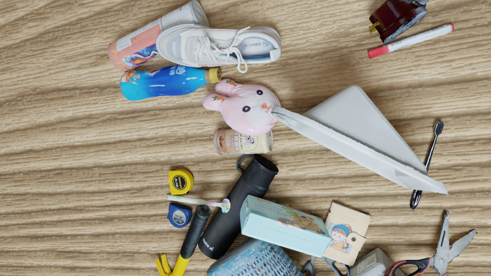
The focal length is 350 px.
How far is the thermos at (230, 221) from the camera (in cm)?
76.8
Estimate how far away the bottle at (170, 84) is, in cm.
75.2
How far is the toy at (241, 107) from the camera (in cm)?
70.7
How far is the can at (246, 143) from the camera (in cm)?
73.4
